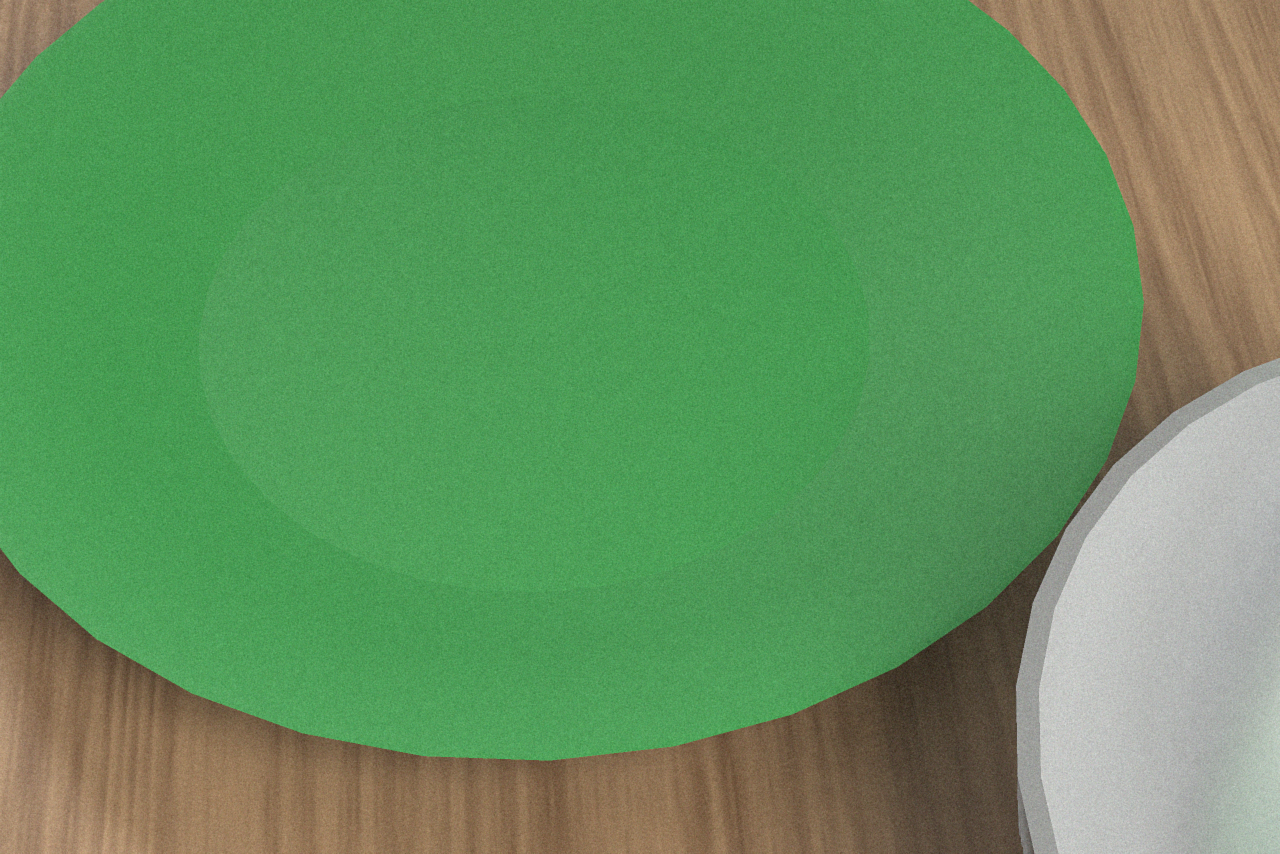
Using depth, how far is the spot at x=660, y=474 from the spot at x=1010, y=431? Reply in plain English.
The distance is about 6.0 cm.
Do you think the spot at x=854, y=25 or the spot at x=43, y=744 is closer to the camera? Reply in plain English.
The spot at x=43, y=744, by the look of it.
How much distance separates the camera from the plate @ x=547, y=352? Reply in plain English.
The depth is 43.4 cm.
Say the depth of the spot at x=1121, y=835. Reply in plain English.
Estimated at 35.2 cm.
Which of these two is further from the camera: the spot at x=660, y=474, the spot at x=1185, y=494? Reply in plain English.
My answer is the spot at x=660, y=474.
